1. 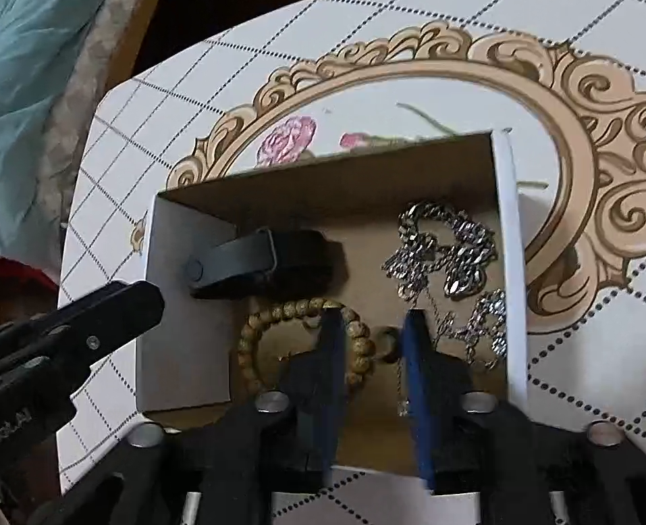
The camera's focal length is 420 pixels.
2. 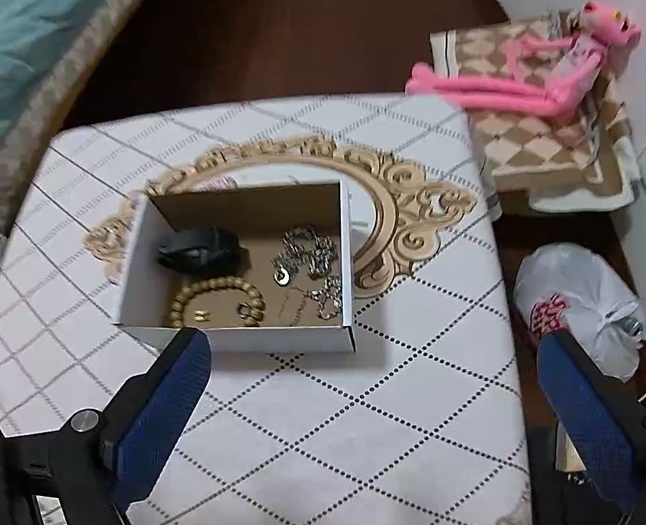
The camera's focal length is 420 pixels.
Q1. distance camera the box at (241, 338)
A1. 29.9 cm

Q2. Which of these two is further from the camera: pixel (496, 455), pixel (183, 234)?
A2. Pixel (183, 234)

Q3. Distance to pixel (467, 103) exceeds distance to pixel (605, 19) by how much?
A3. 21.7 cm

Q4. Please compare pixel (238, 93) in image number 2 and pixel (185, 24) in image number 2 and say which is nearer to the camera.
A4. Pixel (238, 93) in image number 2

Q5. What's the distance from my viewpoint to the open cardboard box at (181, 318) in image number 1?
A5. 22.4 cm

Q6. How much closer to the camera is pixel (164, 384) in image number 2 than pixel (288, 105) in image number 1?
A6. 18.2 cm

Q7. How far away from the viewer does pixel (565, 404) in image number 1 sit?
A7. 16.2 cm

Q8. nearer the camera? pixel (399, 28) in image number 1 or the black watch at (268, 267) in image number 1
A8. The black watch at (268, 267) in image number 1

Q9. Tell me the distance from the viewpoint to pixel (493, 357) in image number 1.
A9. 18.2 cm

